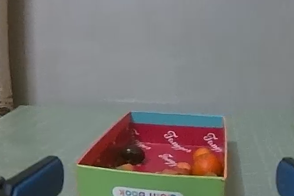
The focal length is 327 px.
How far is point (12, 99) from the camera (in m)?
0.801
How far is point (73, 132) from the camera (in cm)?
61.5
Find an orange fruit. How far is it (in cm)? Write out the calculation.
Position in the image: (207, 163)
Edges: (192, 164), (222, 164)
Span in the image = 222 - 192 = 30 px
Real span: about 3.8 cm
Distance = focal length * real span / span in the image = 327 * 3.8 / 30 = 41.4 cm
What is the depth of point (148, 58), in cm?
78.8
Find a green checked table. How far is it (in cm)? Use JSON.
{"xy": [260, 135], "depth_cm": 61.8}
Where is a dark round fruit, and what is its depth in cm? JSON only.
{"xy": [132, 155], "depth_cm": 46.9}
